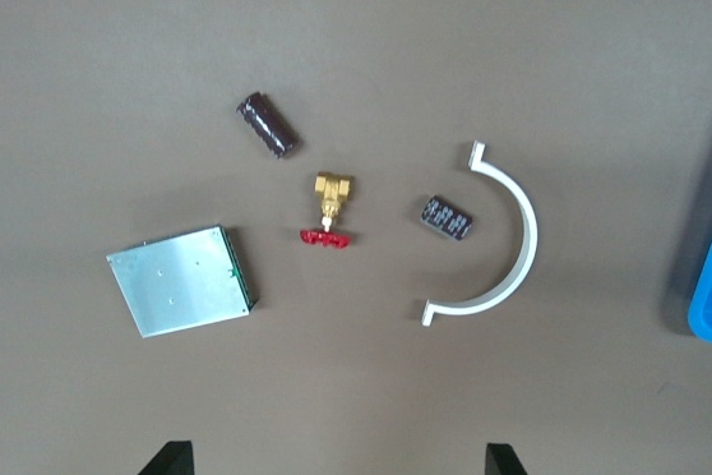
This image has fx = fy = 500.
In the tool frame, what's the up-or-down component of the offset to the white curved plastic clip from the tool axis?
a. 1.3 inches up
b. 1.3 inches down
a.

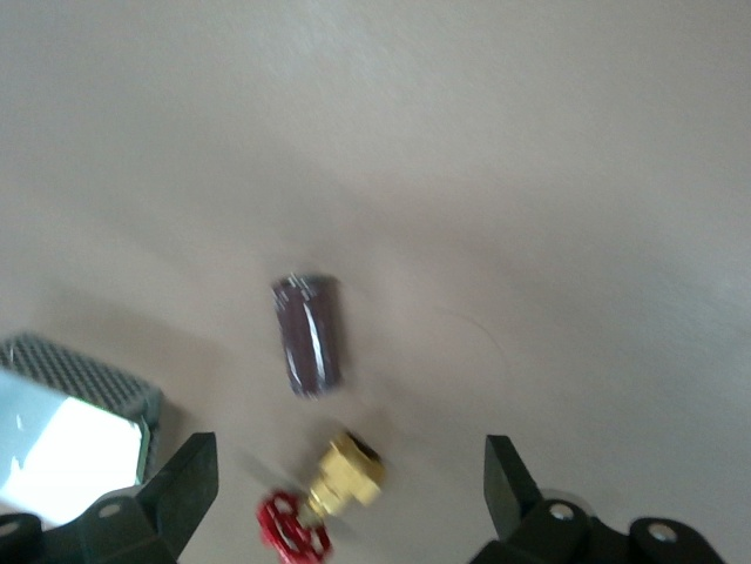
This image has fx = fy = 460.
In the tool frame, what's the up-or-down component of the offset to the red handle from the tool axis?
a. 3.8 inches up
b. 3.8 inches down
b.

